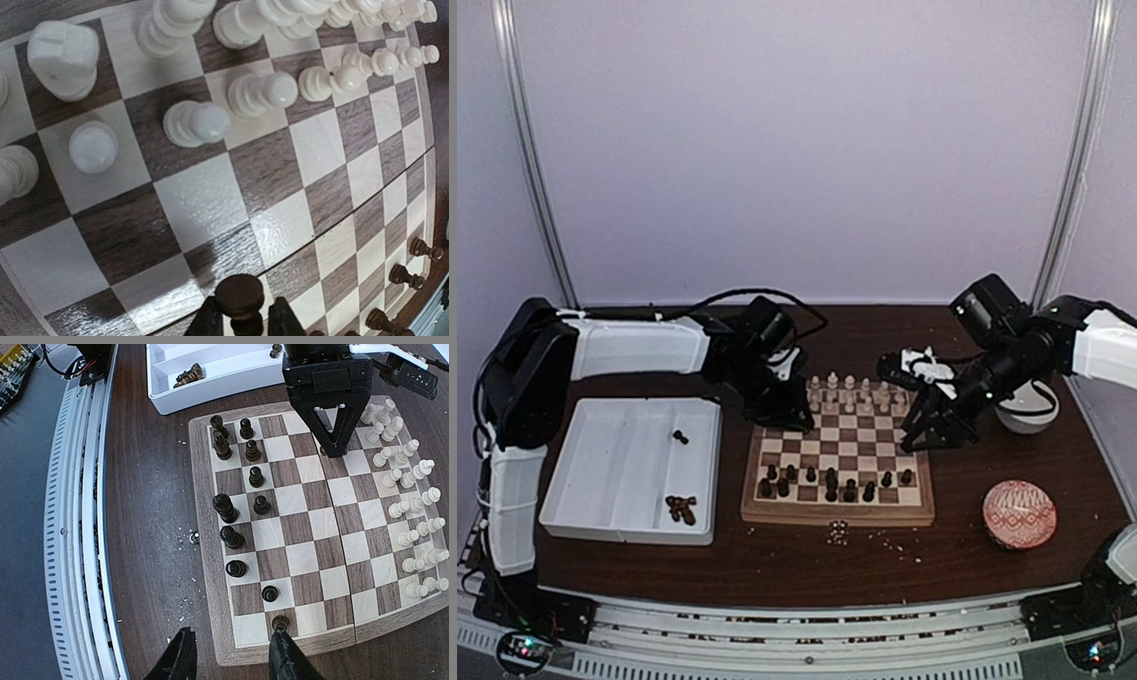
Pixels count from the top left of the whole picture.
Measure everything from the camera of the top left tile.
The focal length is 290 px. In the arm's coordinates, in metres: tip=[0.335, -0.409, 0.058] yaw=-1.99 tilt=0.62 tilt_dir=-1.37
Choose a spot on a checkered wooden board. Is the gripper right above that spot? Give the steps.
Checkered wooden board: pixel (219, 195)
Going straight down, the gripper lands at: (246, 308)
Error right in the picture ≈ -0.001 m
Error up in the picture ≈ 0.039 m
Picture right, in the arm's axes = (cos(yaw), sin(yaw)) = (cos(-1.99), sin(-1.99)) = (-0.407, -0.913)
Picture up, in the arm's axes = (-sin(yaw), cos(yaw)) = (0.913, -0.407)
Move = error right × picture right + error up × picture up = -0.001 × (-0.407, -0.913) + 0.039 × (0.913, -0.407) = (0.036, -0.015) m
Target = tip + move = (0.335, -0.409) + (0.036, -0.015) = (0.371, -0.424) m
Length of the move = √(0.036² + (-0.015)²) = 0.039 m
Lined up (within 0.02 m)? 0.039 ≥ 0.02, so no
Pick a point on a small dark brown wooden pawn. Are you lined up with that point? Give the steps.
Small dark brown wooden pawn: pixel (241, 293)
Going straight down, the gripper lands at: (246, 308)
Error right in the picture ≈ -0.005 m
Error up in the picture ≈ 0.012 m
Picture right, in the arm's axes = (cos(yaw), sin(yaw)) = (cos(-1.99), sin(-1.99)) = (-0.407, -0.913)
Picture up, in the arm's axes = (-sin(yaw), cos(yaw)) = (0.913, -0.407)
Move = error right × picture right + error up × picture up = -0.005 × (-0.407, -0.913) + 0.012 × (0.913, -0.407) = (0.013, 0.000) m
Target = tip + move = (0.335, -0.409) + (0.013, 0.000) = (0.348, -0.409) m
Length of the move = √(0.013² + 0.000²) = 0.013 m
Lined up (within 0.02 m)? 0.013 < 0.02, so yes
